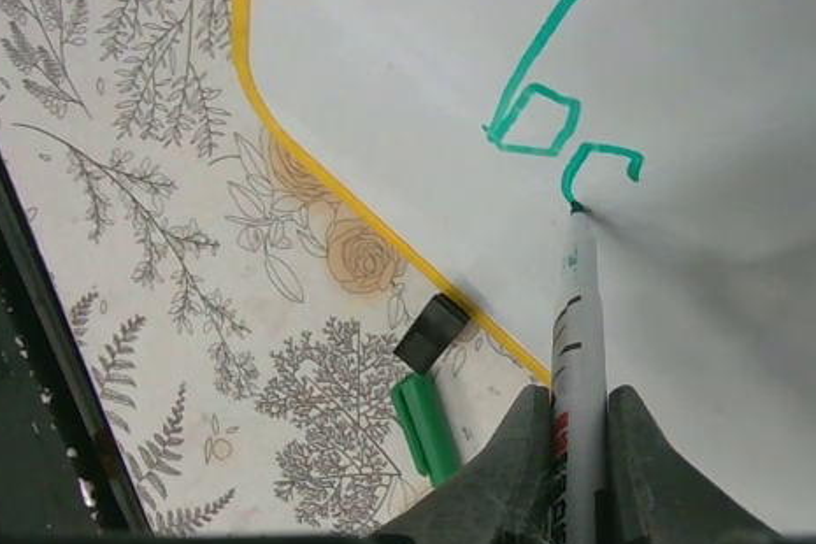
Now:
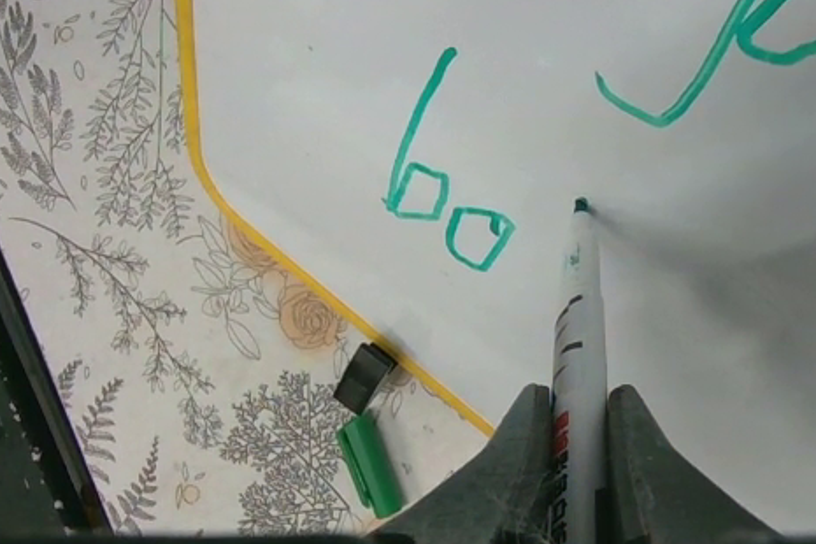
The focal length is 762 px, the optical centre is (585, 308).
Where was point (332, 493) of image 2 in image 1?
[382, 457]
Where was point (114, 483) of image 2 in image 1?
[135, 432]
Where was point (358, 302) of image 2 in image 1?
[428, 246]
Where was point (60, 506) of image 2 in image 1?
[73, 454]
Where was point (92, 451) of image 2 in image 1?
[109, 396]
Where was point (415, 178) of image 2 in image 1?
[533, 102]
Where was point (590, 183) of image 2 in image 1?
[786, 124]
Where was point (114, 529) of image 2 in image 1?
[135, 484]
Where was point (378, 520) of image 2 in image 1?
[433, 489]
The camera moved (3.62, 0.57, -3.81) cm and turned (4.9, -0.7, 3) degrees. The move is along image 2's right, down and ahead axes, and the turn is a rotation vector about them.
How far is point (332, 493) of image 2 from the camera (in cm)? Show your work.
Match in image 1: (382, 457)
Lens distortion: small
Without the rotation = (382, 457) rotated by (-4.9, 0.7, -3) degrees = (398, 536)
Disparity in x = 398 − 332 = 66 px
Pixels from centre = 398 − 585 = -187 px
Depth = (focal length × move right − pixels from centre × move ahead) ÷ disparity = (762 × 3.62 − (-187) × (-3.81)) ÷ 66 = (2758.44 − 712.47) ÷ 66 = 2045.97 ÷ 66 = 31.0 cm
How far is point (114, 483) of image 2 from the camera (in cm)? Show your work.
Match in image 1: (135, 432)
Lens distortion: small
Without the rotation = (135, 432) rotated by (-4.9, 0.7, -3) degrees = (148, 522)
Disparity in y = 522 − 483 = 39 px
Pixels from centre = 522 − 308 = 214 px
Depth = (focal length × move down − pixels from centre × move ahead) ÷ disparity = (762 × 0.57 − 214 × (-3.81)) ÷ 39 = (434.34 − (-815.34)) ÷ 39 = 1249.68 ÷ 39 = 32.0 cm
